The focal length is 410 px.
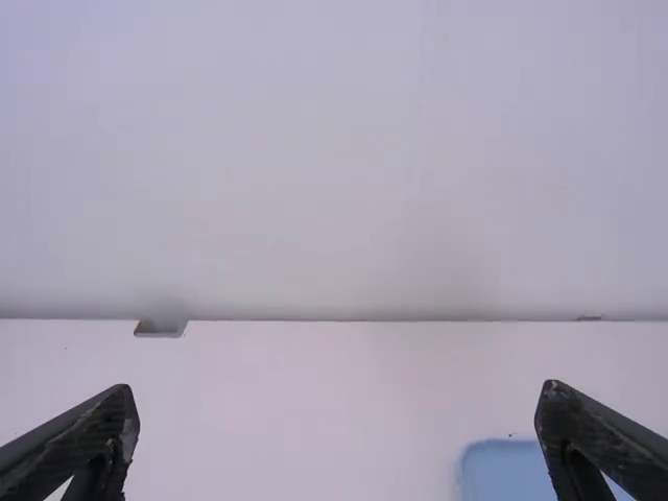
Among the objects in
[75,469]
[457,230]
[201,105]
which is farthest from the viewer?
[457,230]

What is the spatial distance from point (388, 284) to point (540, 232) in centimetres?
19.5

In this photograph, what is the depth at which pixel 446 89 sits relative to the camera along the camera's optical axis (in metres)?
0.403

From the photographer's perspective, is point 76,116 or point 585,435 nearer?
point 585,435

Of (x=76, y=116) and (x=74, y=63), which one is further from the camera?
(x=76, y=116)

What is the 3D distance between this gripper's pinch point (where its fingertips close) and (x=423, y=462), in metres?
0.349

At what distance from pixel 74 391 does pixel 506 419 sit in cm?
47.7

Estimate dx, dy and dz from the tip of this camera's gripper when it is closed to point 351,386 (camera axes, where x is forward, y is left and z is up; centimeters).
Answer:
(36.9, -1.7, -11.4)

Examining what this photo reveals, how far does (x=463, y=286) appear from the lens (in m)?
0.540

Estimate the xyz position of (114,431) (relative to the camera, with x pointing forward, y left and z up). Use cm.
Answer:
(8.6, 4.7, -3.7)

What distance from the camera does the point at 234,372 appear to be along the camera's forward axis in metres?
0.481

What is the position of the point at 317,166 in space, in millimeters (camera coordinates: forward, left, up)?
(451, 19, 98)

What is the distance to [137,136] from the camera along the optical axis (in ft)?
1.428

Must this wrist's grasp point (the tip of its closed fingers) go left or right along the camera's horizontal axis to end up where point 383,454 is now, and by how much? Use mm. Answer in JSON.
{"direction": "right", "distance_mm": 46}

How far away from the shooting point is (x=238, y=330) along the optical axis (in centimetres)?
53.6

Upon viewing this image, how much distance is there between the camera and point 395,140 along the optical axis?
1.419ft

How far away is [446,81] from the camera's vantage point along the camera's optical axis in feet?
1.309

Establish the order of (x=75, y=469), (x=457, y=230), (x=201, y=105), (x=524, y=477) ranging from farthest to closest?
(x=457, y=230), (x=201, y=105), (x=524, y=477), (x=75, y=469)

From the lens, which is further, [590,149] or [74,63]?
[590,149]

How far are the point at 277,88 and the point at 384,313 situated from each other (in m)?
0.322

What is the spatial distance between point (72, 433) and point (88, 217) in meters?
0.497

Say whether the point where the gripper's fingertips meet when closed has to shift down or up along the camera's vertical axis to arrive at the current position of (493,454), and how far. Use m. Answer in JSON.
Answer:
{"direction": "down", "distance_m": 0.157}

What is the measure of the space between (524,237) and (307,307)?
0.293 meters

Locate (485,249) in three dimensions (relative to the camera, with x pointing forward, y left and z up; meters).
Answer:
(0.508, -0.187, 0.007)

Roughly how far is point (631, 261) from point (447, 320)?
9.52 inches

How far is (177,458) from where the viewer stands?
0.396 metres

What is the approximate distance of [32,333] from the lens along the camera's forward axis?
533mm
